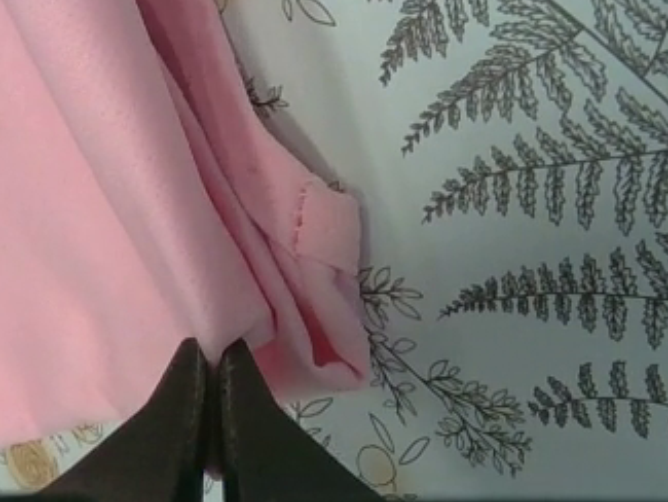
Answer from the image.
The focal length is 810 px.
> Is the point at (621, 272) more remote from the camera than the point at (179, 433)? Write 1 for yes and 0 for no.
1
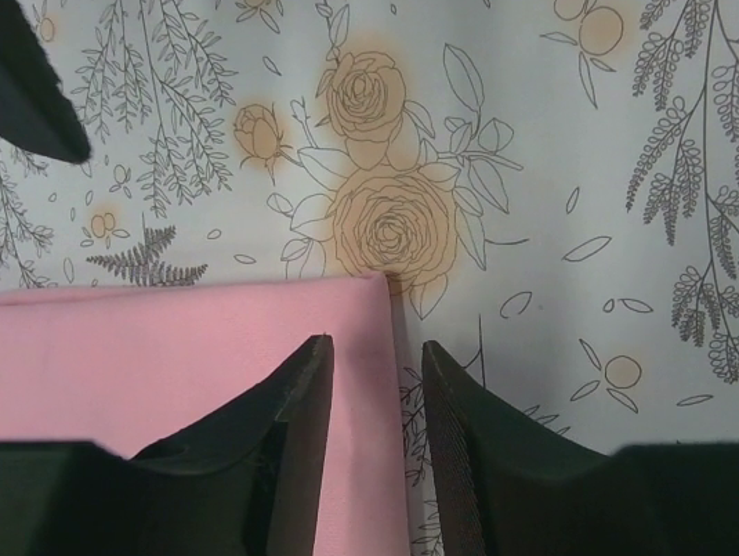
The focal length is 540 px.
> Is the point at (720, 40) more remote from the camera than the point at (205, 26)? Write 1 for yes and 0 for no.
0
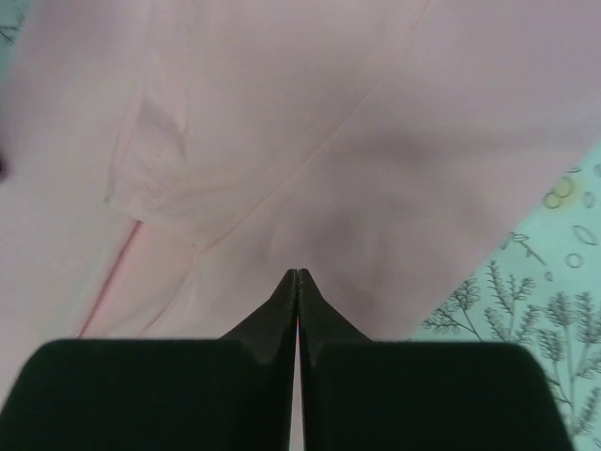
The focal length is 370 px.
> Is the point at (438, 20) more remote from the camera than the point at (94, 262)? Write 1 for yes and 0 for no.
0
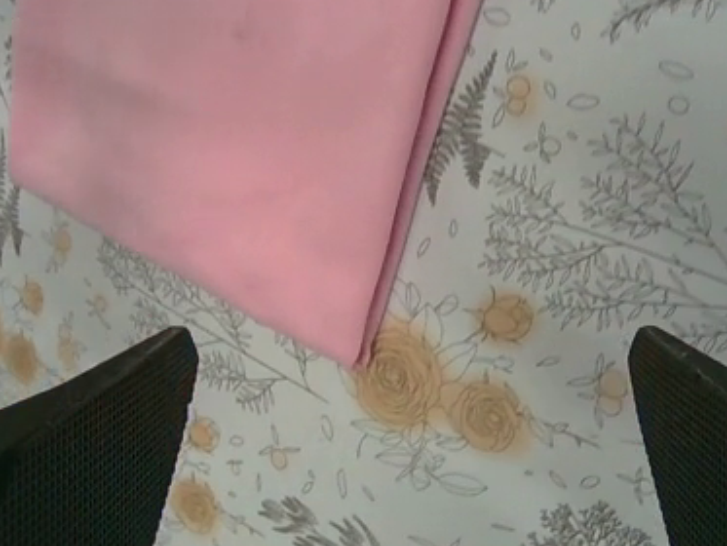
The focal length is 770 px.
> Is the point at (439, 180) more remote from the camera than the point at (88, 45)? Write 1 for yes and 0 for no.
0
